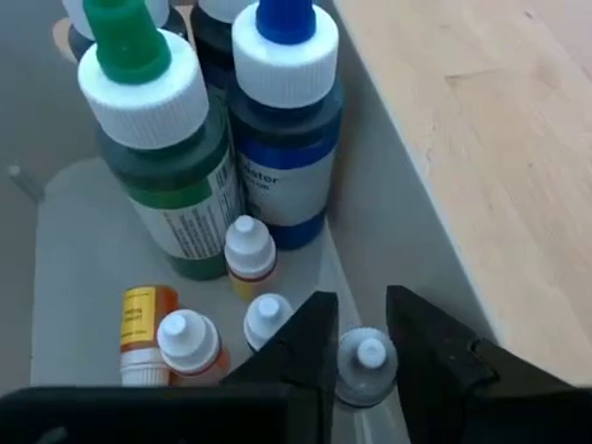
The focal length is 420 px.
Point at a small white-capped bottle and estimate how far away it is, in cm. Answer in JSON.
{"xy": [271, 311], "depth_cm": 12.2}
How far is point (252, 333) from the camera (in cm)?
12.6
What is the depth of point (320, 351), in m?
0.07
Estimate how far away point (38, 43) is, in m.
0.15
